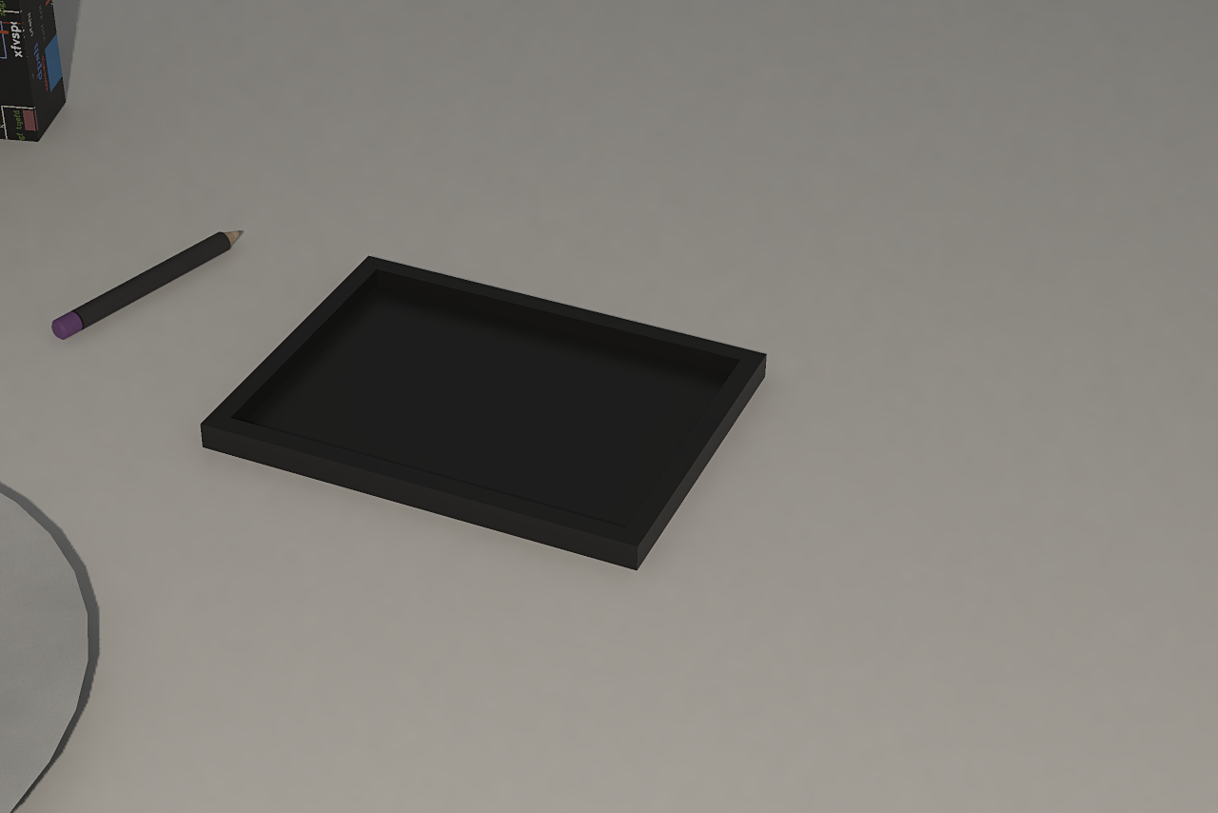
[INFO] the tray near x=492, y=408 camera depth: 81.3 centimetres
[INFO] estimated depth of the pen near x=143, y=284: 87.0 centimetres
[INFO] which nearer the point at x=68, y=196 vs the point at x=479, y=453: The point at x=479, y=453
